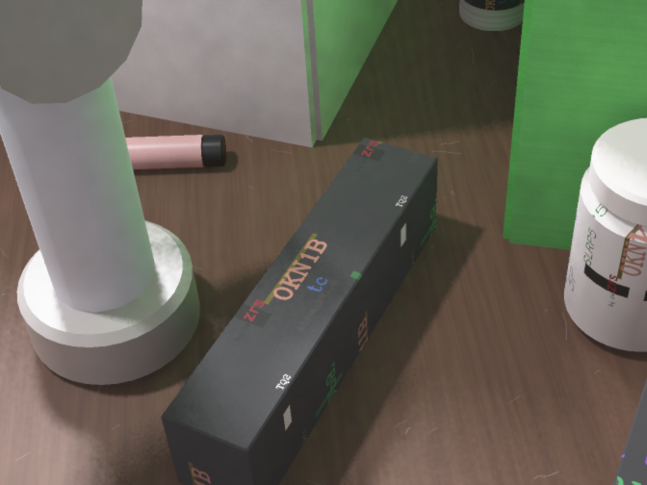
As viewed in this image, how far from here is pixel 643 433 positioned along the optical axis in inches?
15.92

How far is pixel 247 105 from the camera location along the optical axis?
60.5 cm

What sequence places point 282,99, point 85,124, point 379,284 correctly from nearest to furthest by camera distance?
1. point 85,124
2. point 379,284
3. point 282,99

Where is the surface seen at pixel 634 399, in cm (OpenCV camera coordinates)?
(13.6, 6.9, 48.0)

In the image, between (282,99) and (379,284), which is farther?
(282,99)

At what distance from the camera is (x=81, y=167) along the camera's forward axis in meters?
0.43

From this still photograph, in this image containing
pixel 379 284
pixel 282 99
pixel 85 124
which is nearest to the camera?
pixel 85 124

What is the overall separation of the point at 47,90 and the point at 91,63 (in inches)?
0.74

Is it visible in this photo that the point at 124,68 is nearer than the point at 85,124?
No

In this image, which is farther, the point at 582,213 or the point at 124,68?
the point at 124,68

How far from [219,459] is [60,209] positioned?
0.12m

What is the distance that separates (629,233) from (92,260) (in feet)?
0.73

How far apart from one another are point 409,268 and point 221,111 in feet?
0.50

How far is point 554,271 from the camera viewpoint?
1.758ft

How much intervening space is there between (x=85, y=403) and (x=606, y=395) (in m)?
0.23

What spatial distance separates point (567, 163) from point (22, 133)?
246mm

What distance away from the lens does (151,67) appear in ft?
2.00

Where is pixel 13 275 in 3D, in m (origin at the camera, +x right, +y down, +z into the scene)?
(-0.158, 0.017, 0.553)

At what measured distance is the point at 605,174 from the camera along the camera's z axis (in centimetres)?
44.4

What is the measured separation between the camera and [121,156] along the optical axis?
1.458 feet

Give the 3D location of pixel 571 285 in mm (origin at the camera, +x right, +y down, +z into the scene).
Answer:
(113, 20, 497)

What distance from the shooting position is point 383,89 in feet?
2.12

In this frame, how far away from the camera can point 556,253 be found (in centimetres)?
54.4
